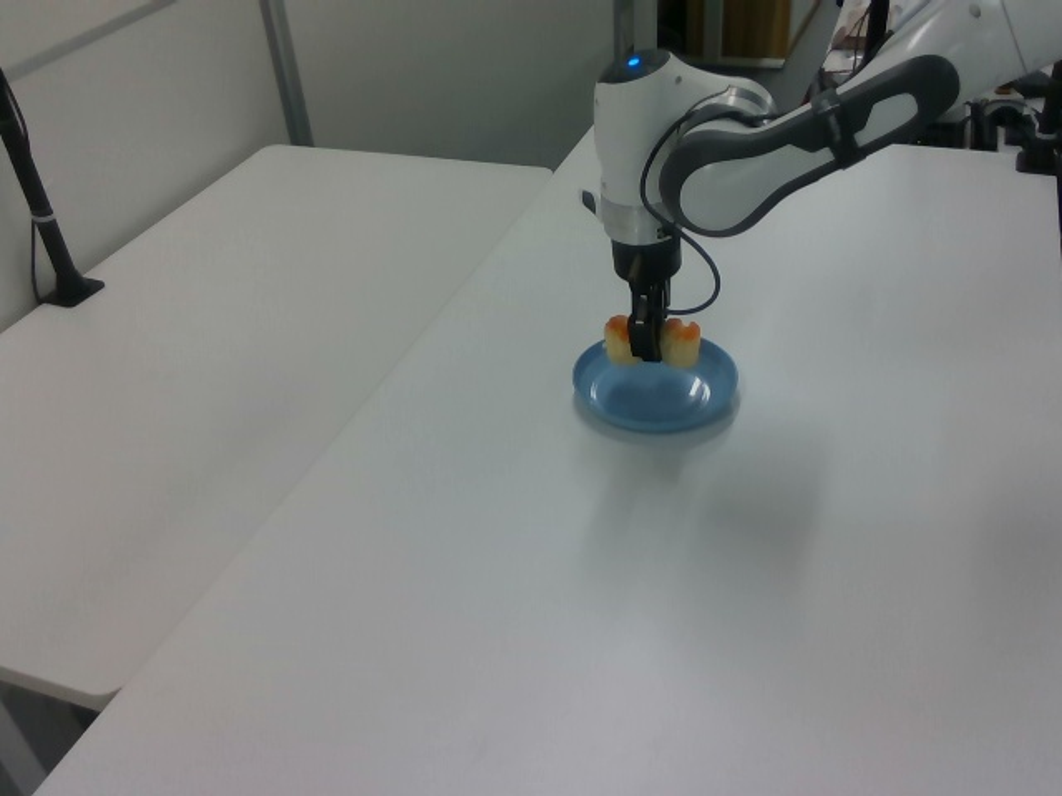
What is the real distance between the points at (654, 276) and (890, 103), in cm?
31.5
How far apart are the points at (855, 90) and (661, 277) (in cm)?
30.2
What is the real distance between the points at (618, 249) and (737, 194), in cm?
20.9
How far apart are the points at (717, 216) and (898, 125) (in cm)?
16.5
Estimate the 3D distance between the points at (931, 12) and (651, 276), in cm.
36.9
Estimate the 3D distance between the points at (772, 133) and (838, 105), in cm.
5.8
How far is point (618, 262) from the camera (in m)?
1.087
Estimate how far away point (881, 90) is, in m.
0.830
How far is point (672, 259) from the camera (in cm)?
107.4
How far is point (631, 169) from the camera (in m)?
0.990
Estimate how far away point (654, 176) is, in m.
0.997
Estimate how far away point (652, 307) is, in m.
1.107
